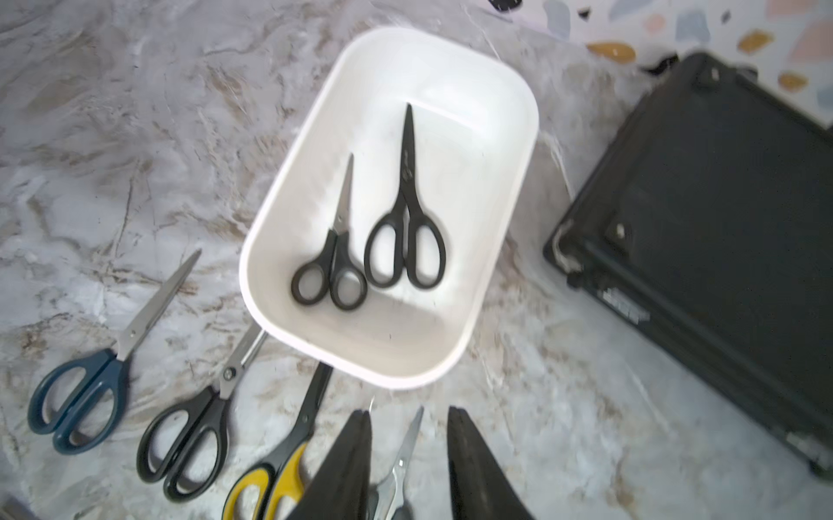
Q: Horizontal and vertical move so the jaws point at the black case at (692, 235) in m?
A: Right 0.21 m, then up 0.01 m.
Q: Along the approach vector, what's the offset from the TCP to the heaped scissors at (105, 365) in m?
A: 0.11 m.
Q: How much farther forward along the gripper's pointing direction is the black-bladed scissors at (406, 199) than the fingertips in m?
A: 0.20 m.
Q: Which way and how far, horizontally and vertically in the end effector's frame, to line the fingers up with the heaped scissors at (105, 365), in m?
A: Left 0.25 m, then down 0.09 m.
